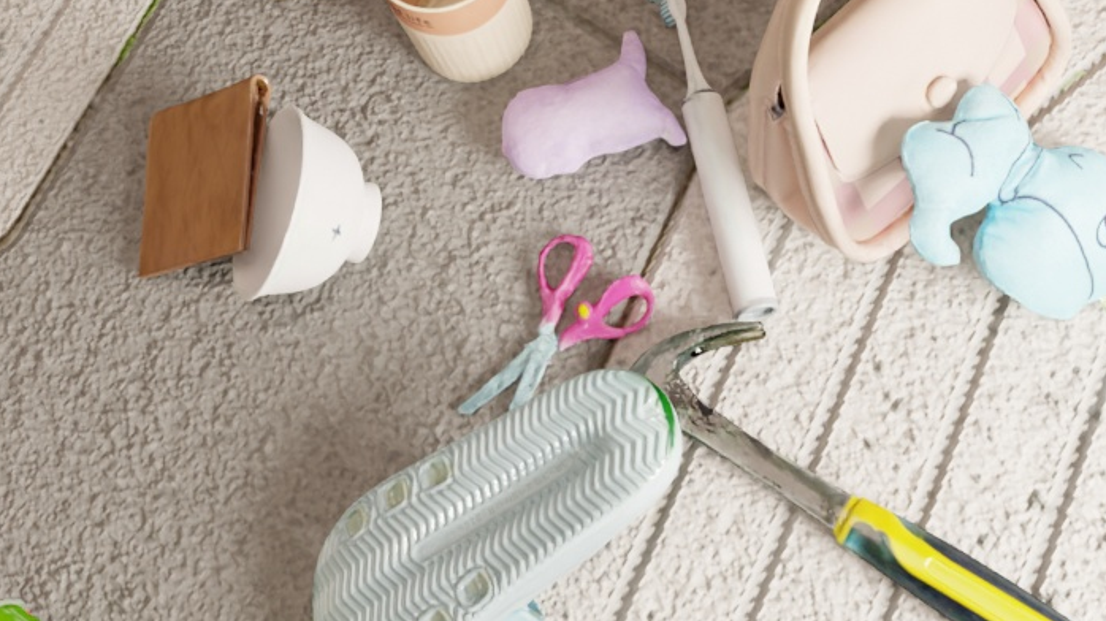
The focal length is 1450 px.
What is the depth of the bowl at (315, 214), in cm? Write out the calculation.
Edge pixels: (292, 105), (292, 294)
Physical span ≈ 11.3 cm
Span in pixels = 294 - 105 = 189 px
Depth = focal length * physical span / span in pixels = 1450 * 11.3 / 189 = 86.7 cm
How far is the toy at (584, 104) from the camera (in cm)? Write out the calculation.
Edge pixels: (506, 159), (651, 89)
Physical span ≈ 9.9 cm
Span in pixels = sqrt((651 - 506)^2 + (159 - 89)^2) = 161 px
Depth = focal length * physical span / span in pixels = 1450 * 9.9 / 161 = 89.2 cm
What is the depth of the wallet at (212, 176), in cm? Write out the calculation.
Edge pixels: (262, 76), (139, 275)
Physical span ≈ 14.5 cm
Span in pixels = sqrt((262 - 139)^2 + (275 - 76)^2) = 234 px
Depth = focal length * physical span / span in pixels = 1450 * 14.5 / 234 = 89.9 cm
